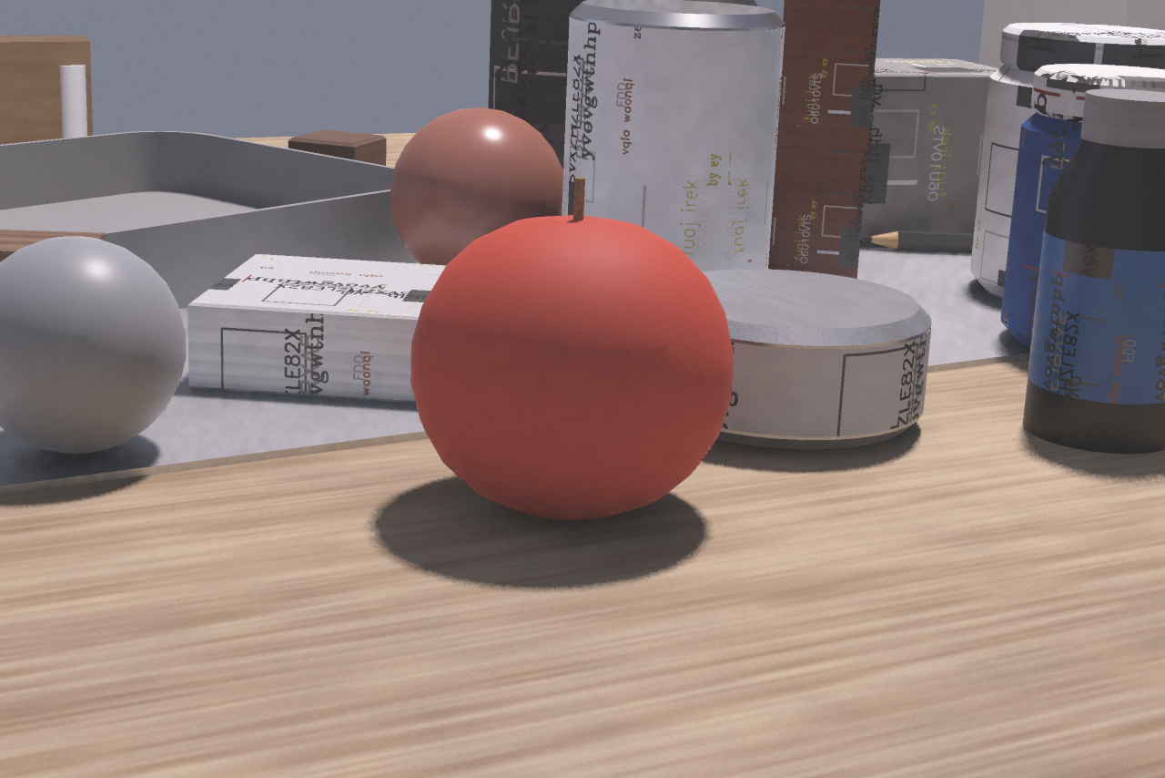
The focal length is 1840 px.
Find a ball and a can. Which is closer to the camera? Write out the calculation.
Ball: at (85, 344), depth ≈ 45.5 cm
Can: at (677, 122), depth ≈ 60.5 cm
Compare the depths: 45.5 < 60.5
Closer to the camera: ball
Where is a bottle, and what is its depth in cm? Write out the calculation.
Location: (1104, 285)
Edge pixels: (1093, 89), (1093, 451)
Span in pixels = 451 - 89 = 362 px
Actual span ≈ 10.3 cm
Distance from the camera = focal length · actual span / span in pixels = 1840 · 10.3 / 362 = 52.4 cm
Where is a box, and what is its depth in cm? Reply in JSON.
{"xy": [309, 328], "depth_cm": 54.0}
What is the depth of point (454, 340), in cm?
42.9
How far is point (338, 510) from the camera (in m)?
0.457
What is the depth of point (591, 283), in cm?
42.3
